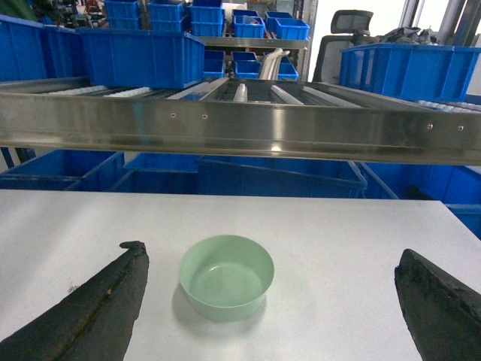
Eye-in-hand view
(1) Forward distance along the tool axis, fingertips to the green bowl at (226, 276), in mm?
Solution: 225 millimeters
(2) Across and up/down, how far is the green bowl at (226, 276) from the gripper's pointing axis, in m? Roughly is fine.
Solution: Left: 0.04 meters, then down: 0.25 meters
